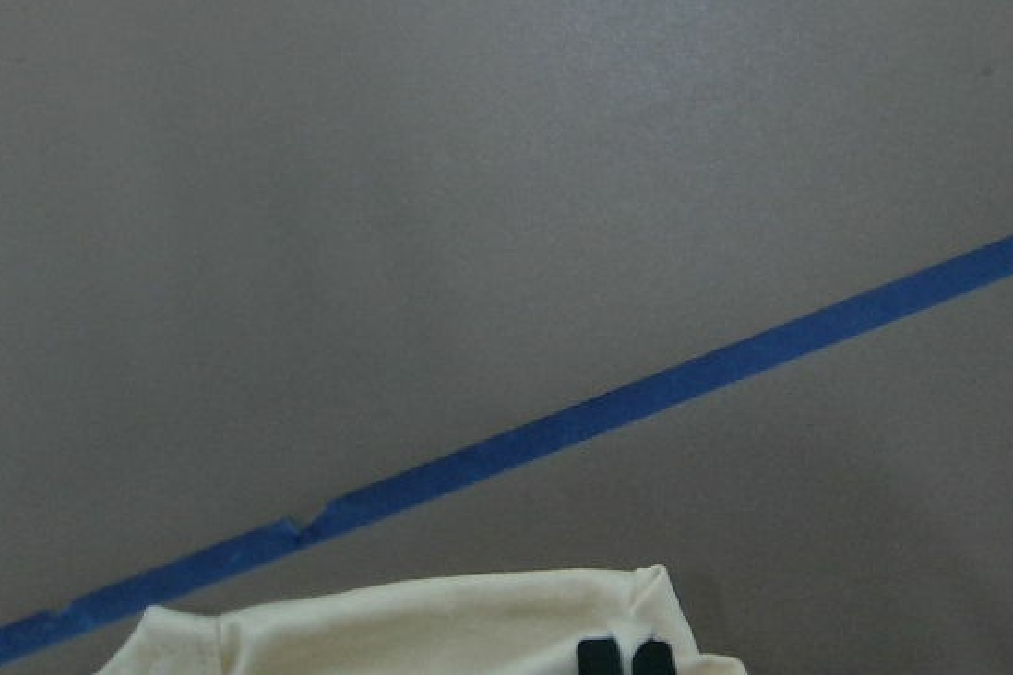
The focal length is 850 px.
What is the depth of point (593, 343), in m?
0.246
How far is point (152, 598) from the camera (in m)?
0.243
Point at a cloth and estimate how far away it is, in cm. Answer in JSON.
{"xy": [484, 624], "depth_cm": 22.6}
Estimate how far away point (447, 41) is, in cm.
28.0
